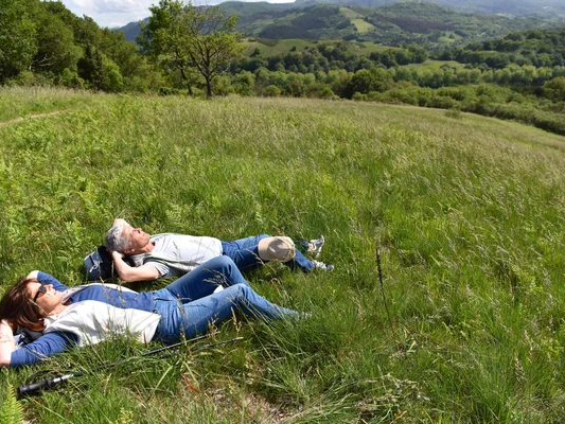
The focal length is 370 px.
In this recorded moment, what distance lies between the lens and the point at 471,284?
3172 mm

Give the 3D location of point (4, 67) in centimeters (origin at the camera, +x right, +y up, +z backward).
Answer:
(-2307, 1202, -3034)

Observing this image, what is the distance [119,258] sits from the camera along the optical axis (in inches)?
137

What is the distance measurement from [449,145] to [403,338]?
22.2ft

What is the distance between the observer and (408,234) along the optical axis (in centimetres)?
415

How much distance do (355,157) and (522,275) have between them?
13.7ft

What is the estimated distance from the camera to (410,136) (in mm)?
9402

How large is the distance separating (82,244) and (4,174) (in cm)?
267

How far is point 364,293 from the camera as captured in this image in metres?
3.09

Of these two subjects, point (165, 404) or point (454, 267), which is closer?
point (165, 404)

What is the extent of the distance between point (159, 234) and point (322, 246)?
1794mm

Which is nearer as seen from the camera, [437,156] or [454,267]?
[454,267]

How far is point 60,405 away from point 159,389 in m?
0.58

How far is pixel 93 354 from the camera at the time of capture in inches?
99.4

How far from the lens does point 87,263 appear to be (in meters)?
3.52

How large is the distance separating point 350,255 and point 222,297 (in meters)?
1.44

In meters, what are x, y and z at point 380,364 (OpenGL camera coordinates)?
(0.61, -0.96, -2.29)

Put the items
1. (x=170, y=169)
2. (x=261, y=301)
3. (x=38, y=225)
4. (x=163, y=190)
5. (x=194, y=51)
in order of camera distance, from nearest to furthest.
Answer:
(x=261, y=301) → (x=38, y=225) → (x=163, y=190) → (x=170, y=169) → (x=194, y=51)

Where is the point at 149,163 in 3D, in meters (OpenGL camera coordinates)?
(-2.21, 0.80, -6.08)

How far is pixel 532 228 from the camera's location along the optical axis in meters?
4.16

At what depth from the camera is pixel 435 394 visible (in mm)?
2122

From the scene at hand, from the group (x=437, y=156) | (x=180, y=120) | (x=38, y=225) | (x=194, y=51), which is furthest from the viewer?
(x=194, y=51)

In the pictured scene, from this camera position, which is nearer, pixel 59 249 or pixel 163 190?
pixel 59 249
